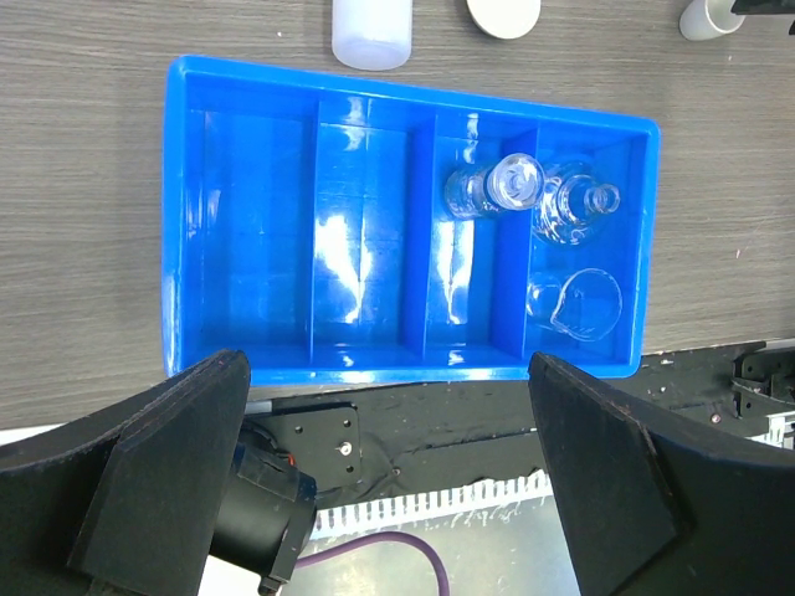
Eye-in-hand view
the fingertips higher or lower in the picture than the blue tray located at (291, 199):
lower
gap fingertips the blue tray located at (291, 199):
0.267 metres
